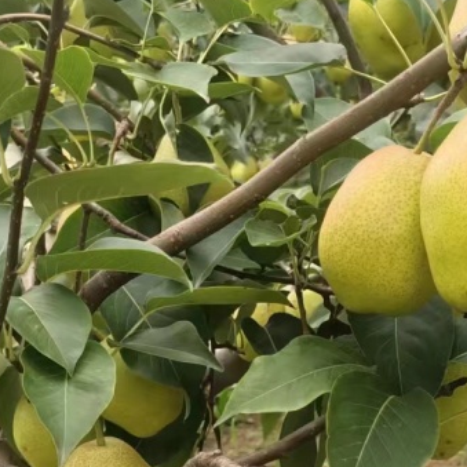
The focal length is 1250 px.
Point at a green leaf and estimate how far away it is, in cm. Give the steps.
Position in the image: (116, 182)
Endpoints: (28, 196), (219, 171)
Apparent size = sqrt((219 - 28)^2 + (196 - 171)^2) = 193 px
Actual size ≈ 9.6 cm
Depth = focal length * actual size / apparent size = 1250 * 9.6 / 193 = 62.2 cm
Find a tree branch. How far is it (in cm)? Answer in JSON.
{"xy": [28, 159], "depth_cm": 56.3}
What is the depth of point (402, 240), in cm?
62.9
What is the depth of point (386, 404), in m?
0.69
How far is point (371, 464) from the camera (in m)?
0.67
